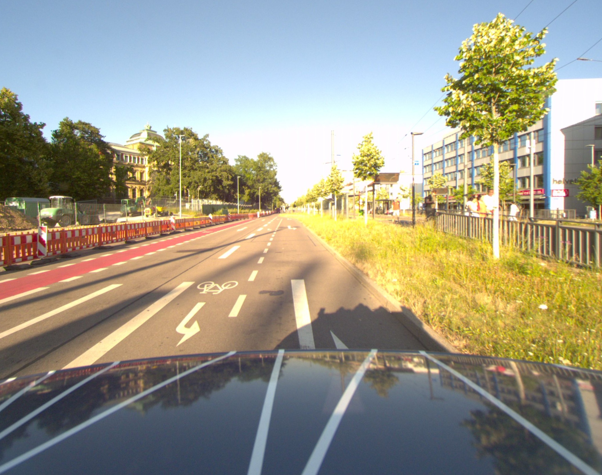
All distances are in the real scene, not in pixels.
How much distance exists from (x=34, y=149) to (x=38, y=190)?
5.61m

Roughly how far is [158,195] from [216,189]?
16.8 m

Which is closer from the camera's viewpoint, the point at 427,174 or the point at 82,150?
the point at 82,150

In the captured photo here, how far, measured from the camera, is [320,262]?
8559 mm

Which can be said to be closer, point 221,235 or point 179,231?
point 221,235

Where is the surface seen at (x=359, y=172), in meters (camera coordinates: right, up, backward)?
(3.31, 3.78, -15.72)

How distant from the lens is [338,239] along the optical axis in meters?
12.8

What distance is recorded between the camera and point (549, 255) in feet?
21.5

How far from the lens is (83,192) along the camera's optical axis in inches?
1562

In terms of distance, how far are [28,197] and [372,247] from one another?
41.9 metres

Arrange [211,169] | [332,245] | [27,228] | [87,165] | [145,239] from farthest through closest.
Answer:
1. [211,169]
2. [87,165]
3. [27,228]
4. [145,239]
5. [332,245]

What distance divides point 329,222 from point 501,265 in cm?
1780

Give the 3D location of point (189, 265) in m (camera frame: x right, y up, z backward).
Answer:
(-3.56, -0.87, -8.55)

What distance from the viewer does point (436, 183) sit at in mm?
35626

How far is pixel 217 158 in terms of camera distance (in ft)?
222

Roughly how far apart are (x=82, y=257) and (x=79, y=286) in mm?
5681

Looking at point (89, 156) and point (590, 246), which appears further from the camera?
point (89, 156)

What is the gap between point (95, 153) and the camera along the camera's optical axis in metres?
41.3

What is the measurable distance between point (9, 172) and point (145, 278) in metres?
45.2

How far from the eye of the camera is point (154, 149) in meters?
62.2

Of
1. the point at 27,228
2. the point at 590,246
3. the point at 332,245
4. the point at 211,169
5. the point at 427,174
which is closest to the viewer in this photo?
the point at 590,246

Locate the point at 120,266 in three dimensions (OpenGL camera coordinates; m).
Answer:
(-5.99, -0.94, -8.78)

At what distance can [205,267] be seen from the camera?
818 centimetres
